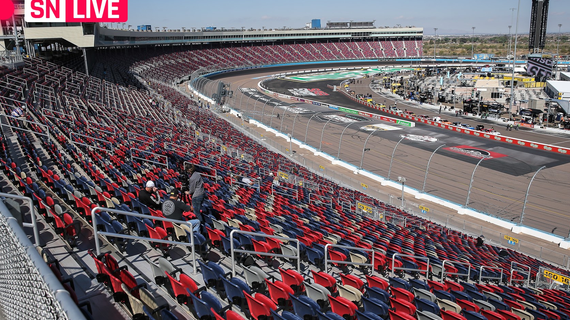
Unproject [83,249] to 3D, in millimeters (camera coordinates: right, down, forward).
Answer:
(-3411, 1523, 7038)

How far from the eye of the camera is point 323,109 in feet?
169

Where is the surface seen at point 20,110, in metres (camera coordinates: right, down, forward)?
(-11.47, -2.15, 18.06)

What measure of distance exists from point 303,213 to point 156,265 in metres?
7.31

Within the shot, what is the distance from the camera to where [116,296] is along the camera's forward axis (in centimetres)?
534

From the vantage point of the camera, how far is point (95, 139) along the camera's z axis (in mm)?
14769

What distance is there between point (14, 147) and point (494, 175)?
25.9m

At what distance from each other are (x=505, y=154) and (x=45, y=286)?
111ft

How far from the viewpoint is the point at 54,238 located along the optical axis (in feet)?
24.2

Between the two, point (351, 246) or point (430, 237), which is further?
point (430, 237)

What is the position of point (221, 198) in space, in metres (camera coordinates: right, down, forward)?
(-1.84, 1.11, 11.90)

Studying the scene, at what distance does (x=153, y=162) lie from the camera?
14287mm

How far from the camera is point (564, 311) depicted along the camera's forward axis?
9.69m

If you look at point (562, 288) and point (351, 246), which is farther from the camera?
point (562, 288)

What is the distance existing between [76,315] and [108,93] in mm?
33233

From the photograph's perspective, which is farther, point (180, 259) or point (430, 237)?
point (430, 237)

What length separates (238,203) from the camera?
39.1 feet

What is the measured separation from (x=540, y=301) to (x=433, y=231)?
7.67m

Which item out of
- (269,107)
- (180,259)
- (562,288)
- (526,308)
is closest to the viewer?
(180,259)

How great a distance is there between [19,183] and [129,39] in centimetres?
6320

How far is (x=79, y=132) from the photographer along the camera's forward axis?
1675 cm

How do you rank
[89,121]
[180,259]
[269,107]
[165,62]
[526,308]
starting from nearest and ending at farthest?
[180,259], [526,308], [89,121], [269,107], [165,62]

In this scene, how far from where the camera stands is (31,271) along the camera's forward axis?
3.26 meters
